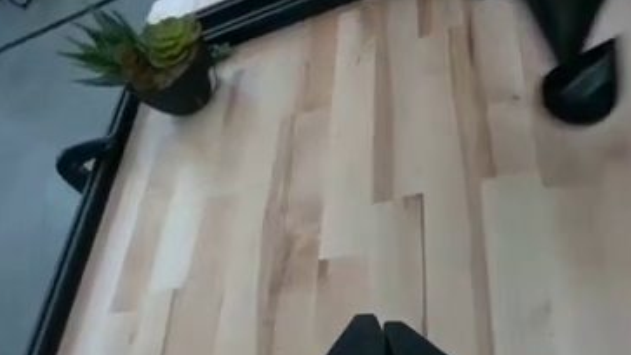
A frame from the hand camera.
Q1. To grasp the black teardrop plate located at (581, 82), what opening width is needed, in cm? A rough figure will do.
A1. Approximately 4 cm.

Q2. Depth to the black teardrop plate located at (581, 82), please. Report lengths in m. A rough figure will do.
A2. 0.35 m or so.

